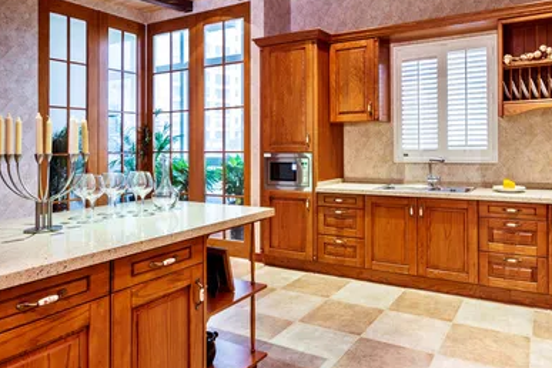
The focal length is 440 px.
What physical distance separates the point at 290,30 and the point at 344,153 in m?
1.64

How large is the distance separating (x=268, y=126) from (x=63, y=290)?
3309 mm

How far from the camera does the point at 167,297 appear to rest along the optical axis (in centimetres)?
191

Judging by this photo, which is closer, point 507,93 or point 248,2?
point 507,93

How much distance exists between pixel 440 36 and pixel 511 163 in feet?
4.48

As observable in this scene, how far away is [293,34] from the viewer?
430 centimetres

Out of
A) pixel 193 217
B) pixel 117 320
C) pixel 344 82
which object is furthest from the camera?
pixel 344 82

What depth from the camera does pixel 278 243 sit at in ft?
15.2

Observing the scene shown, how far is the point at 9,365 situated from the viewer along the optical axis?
1414 millimetres

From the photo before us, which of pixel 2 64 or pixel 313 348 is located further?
pixel 2 64

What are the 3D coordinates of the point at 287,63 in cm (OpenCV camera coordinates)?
(12, -124, 442)

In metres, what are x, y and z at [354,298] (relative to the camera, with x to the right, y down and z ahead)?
(0.67, 0.95, 3.69)

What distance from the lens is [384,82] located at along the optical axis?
4.24 meters

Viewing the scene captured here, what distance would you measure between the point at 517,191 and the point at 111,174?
2.99 m

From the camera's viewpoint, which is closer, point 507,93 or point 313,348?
point 313,348

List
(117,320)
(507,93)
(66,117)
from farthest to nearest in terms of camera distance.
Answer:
(66,117), (507,93), (117,320)

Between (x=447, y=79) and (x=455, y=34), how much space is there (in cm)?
42

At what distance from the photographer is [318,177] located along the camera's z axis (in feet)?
14.2

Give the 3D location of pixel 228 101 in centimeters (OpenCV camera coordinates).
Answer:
(-54, -97, 519)

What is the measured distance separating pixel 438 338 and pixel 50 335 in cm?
230

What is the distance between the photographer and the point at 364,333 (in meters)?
3.02

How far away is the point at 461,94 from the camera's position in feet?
12.8

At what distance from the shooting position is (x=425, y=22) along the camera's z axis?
370 centimetres
